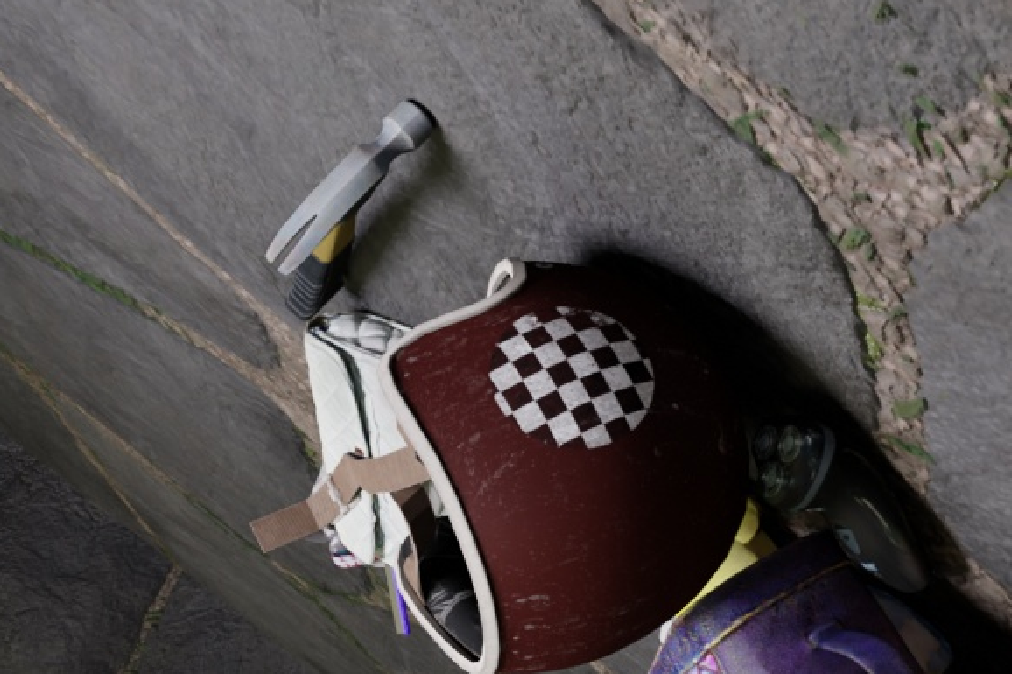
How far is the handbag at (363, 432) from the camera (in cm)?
126.1
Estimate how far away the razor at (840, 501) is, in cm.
92.7
